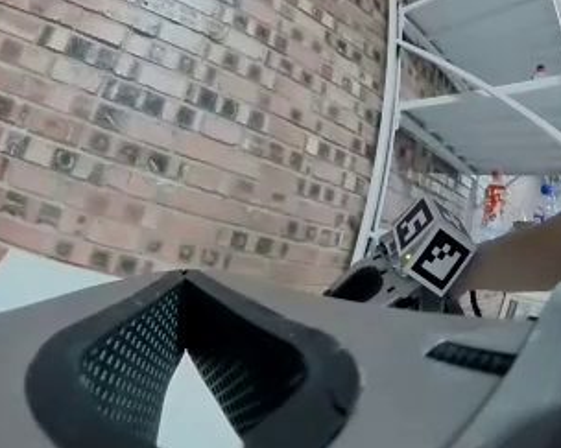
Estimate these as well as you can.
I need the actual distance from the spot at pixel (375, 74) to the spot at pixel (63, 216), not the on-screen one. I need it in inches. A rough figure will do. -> 42
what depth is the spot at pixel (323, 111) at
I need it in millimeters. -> 820
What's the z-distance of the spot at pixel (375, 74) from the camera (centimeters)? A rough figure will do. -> 95
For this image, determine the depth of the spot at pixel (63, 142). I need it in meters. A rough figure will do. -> 0.43
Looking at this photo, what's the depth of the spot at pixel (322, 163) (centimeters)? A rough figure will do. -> 85
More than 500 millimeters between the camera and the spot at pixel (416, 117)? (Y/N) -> Y
